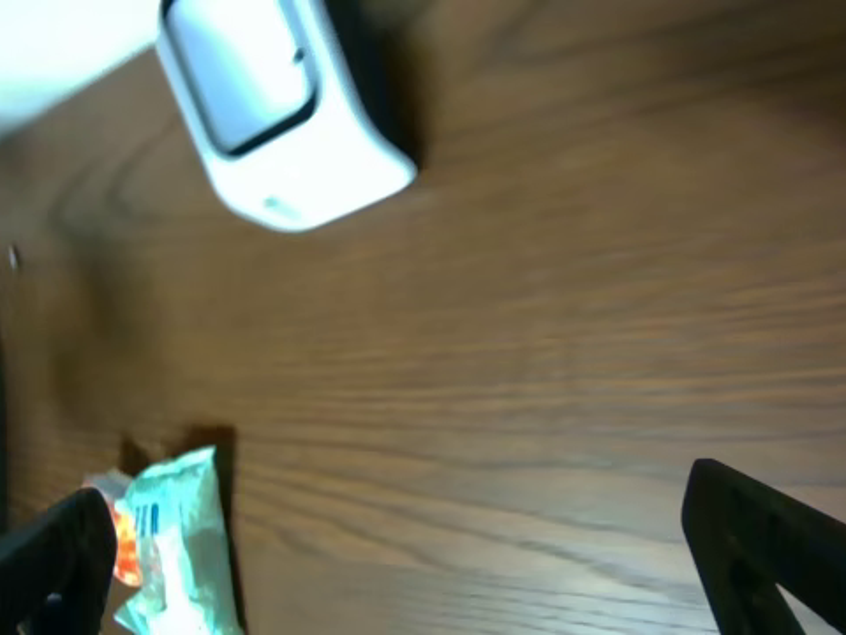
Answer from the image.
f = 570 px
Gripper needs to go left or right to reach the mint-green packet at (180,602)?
The mint-green packet at (180,602)? left.

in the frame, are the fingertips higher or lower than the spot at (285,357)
In the frame, the fingertips appear lower than the spot at (285,357).

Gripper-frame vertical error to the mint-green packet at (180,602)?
Move the gripper 21.7 centimeters down.

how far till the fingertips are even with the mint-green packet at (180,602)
15.8 centimeters or so.

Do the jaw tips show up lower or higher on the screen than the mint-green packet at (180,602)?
In the picture, the jaw tips appear higher than the mint-green packet at (180,602).

